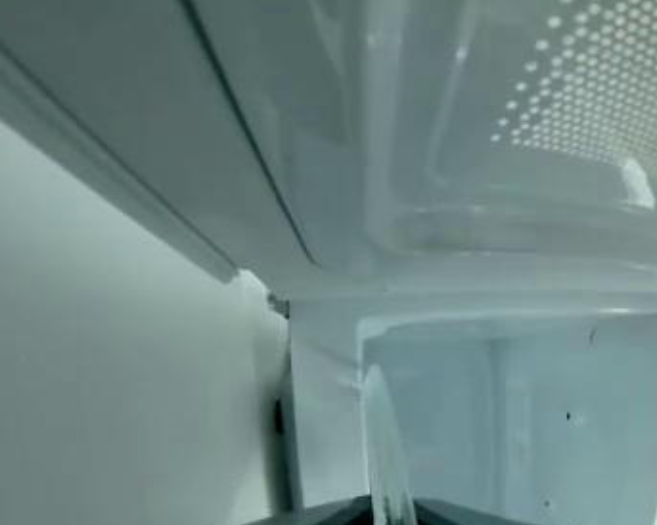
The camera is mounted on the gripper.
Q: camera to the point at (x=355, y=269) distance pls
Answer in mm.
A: I'd say 91 millimetres.
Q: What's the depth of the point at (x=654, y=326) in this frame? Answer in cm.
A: Roughly 10 centimetres.
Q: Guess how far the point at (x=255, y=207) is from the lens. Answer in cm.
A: That's 6 centimetres.
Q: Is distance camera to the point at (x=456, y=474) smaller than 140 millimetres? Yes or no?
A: no
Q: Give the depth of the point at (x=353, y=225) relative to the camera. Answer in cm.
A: It's about 7 centimetres away.
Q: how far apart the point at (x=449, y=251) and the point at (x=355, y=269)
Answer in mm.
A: I get 29 millimetres.
